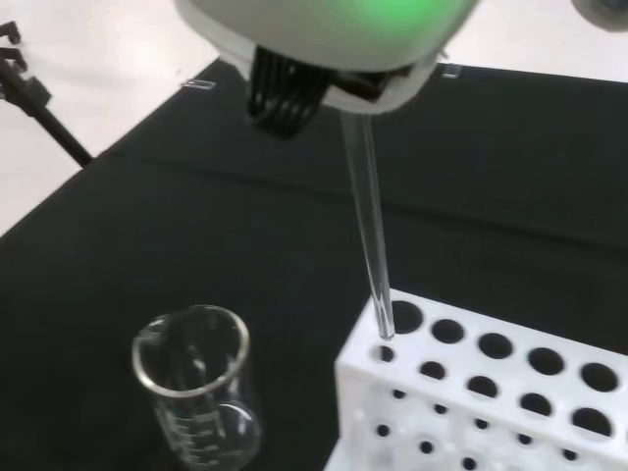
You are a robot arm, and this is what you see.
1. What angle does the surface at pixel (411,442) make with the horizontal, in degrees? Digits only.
1
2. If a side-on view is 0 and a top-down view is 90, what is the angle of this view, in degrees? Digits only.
40
